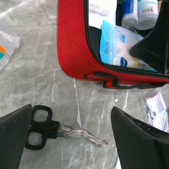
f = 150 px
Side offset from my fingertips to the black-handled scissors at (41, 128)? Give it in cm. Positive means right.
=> -4.4
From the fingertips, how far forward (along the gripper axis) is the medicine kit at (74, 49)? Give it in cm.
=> 7.9
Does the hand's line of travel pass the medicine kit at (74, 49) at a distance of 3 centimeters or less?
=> yes
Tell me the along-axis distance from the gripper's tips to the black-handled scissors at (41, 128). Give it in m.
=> 0.012
